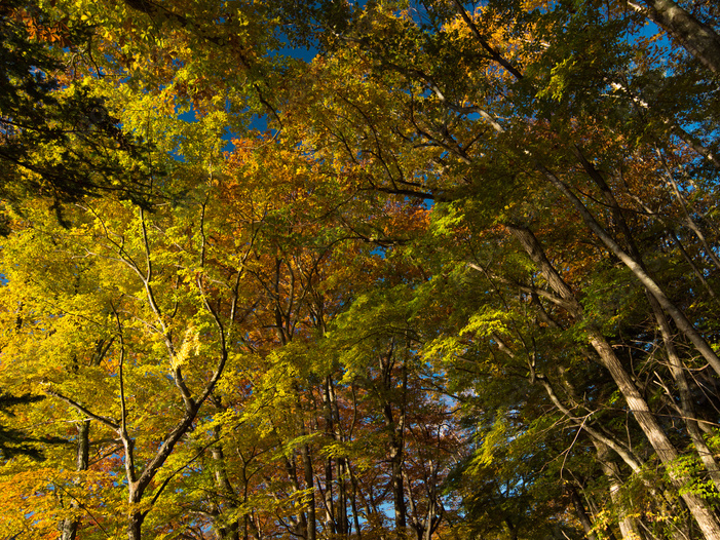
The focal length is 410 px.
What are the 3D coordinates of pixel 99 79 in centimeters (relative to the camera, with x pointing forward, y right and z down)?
(562, -332, -246)

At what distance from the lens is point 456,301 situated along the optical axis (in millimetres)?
7870

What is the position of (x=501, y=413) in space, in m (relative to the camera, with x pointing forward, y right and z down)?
(8.44, 2.99, 2.98)

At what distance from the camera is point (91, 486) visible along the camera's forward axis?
6.87 metres

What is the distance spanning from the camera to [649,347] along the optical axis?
9.08 meters

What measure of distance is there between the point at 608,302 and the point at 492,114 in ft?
14.1

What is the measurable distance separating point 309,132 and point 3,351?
22.7 ft

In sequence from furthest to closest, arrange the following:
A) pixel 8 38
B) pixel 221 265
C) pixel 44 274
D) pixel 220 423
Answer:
pixel 221 265, pixel 44 274, pixel 220 423, pixel 8 38

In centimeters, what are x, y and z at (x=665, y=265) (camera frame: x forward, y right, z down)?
(695, 548, -8)

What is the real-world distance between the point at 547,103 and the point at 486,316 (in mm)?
3297

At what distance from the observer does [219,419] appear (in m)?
6.74

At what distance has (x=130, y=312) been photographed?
7717 mm

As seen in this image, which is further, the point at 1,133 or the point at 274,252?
the point at 274,252

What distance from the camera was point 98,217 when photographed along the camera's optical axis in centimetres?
675

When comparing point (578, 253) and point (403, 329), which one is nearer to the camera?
point (403, 329)

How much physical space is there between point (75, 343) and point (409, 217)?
805 cm

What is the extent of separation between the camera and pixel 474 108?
8.18 meters

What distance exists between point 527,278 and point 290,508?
6463mm

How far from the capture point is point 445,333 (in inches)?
312

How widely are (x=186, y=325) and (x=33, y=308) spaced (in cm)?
255

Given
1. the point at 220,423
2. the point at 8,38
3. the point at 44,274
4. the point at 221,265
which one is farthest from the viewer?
the point at 221,265

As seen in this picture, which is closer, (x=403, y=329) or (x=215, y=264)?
(x=403, y=329)

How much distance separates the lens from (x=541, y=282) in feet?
29.4
